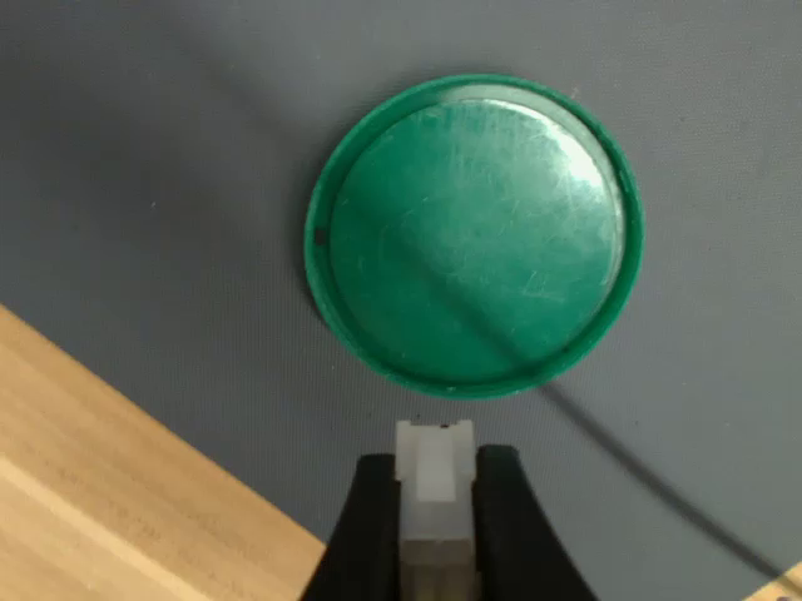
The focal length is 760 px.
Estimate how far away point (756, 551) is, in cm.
24.3
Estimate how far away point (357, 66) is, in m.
0.184
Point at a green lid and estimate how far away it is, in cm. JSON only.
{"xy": [475, 233], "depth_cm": 19.5}
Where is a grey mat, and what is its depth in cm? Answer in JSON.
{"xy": [164, 188], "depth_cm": 19.4}
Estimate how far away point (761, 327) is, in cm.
21.2
